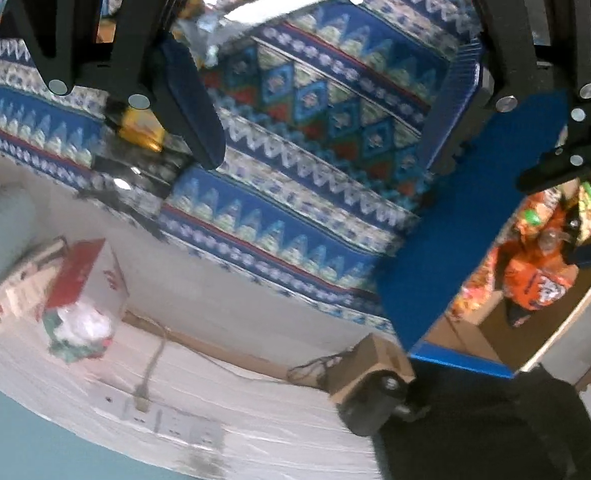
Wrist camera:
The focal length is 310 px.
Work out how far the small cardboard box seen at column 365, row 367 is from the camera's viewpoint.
842 mm.
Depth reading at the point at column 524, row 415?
483 mm.
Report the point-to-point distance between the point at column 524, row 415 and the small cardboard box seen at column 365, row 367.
480 mm.
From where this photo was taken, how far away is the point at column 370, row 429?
816 mm.
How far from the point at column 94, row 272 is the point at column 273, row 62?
583 mm.
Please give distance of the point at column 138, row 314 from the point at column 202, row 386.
275 mm.
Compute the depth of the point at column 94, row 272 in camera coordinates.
579 mm.
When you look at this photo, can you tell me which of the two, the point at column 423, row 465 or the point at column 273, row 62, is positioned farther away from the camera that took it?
The point at column 423, row 465.
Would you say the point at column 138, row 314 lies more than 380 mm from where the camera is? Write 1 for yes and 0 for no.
1
